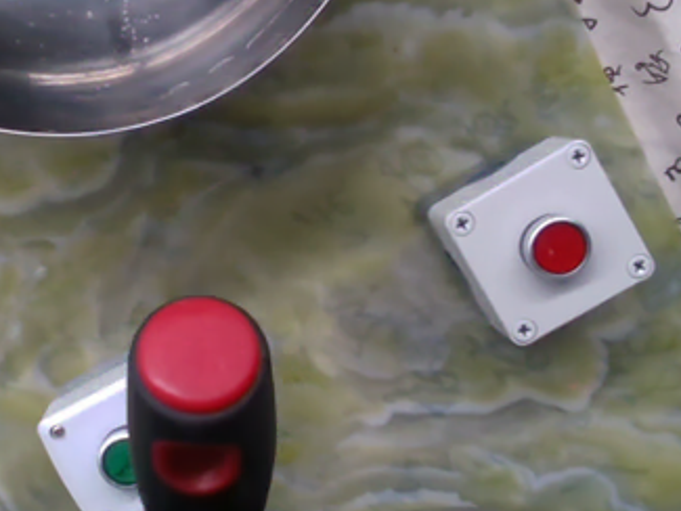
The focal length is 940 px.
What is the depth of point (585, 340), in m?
0.532
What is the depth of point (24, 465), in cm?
54.9
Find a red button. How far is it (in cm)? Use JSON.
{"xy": [558, 239], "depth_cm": 42.9}
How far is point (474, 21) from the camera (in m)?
0.505
